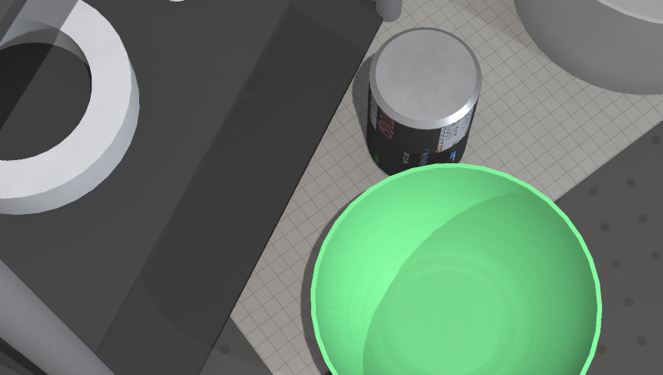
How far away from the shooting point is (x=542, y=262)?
0.787 m

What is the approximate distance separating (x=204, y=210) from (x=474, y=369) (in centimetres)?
22.3

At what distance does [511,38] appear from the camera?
2.888ft

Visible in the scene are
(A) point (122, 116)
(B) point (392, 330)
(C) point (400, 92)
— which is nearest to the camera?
(A) point (122, 116)

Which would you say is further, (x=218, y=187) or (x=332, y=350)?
(x=218, y=187)

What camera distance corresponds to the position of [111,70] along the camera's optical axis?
22.34 inches

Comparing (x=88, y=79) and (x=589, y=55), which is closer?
(x=88, y=79)

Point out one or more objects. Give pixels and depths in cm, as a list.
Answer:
- can (421, 99): 74.3 cm

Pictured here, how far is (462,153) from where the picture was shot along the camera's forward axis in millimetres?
830

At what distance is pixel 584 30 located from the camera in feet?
2.638

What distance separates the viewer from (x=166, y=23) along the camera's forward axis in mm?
603

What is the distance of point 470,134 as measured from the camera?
2.799 ft

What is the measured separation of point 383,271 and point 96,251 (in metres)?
0.289

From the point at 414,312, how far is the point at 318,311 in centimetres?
9.0

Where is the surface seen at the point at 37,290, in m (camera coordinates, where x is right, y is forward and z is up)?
(-0.142, 0.554, -0.050)

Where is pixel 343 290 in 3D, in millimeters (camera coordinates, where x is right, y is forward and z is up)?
(8, 783, -70)

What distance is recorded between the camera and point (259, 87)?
0.862m

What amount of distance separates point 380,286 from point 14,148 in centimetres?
31.1
